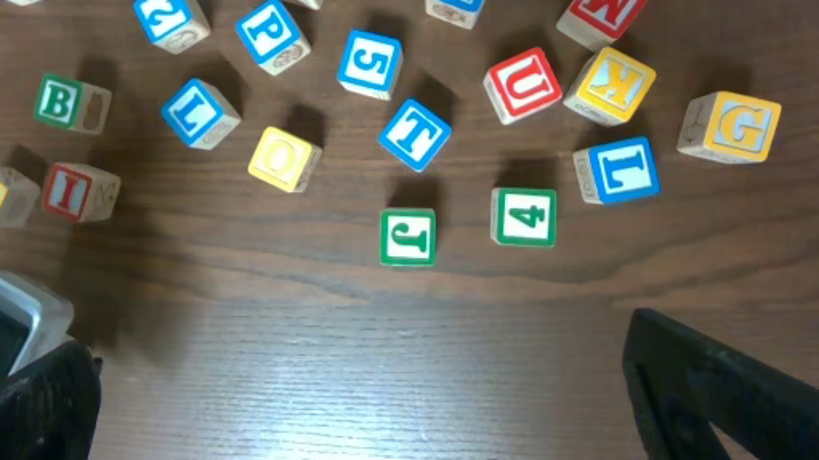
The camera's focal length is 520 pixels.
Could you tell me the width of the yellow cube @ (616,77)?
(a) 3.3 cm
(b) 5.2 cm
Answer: (a)
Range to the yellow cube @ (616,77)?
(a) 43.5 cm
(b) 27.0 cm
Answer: (b)
